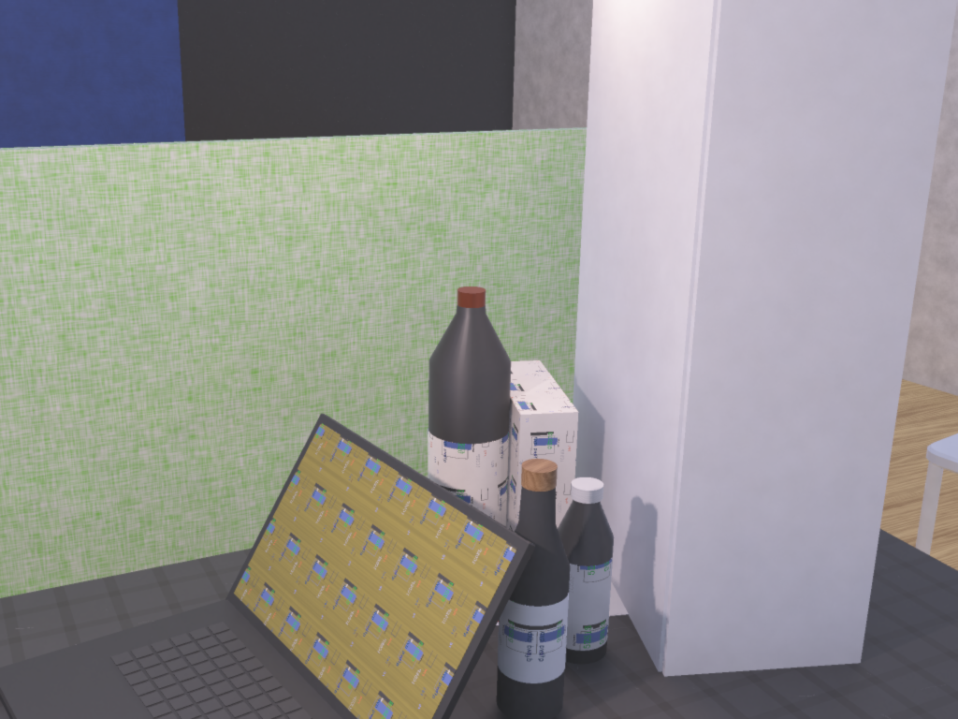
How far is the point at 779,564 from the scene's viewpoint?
3.378 feet

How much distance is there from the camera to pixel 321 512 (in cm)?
108.8

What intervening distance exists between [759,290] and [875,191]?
0.12 meters

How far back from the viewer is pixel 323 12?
4735 millimetres

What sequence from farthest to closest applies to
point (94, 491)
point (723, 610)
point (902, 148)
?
1. point (94, 491)
2. point (723, 610)
3. point (902, 148)

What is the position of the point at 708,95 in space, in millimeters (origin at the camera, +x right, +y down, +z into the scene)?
(184, -211, 893)

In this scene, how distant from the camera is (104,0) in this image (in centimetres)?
382.9

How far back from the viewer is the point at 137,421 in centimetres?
152.3

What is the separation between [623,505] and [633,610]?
0.353 feet

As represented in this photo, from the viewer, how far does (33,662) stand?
1027 mm

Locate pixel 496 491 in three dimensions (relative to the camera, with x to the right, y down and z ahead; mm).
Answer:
(19, 143, 1207)

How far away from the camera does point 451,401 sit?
116.5 cm

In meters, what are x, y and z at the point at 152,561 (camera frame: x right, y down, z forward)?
(-0.465, 0.287, 1.591)

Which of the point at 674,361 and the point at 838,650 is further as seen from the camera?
the point at 838,650

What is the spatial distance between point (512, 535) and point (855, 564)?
1.170 feet

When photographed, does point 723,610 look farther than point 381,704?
Yes

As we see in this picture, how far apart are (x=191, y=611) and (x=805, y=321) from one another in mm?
655

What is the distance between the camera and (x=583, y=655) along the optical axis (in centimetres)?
106.3

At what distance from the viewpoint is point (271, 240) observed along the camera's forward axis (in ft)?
5.04

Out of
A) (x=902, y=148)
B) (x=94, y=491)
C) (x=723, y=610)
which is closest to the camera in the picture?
(x=902, y=148)

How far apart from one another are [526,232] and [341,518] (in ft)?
2.52

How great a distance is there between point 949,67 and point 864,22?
10.262 ft

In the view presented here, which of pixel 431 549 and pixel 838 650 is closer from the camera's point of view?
pixel 431 549
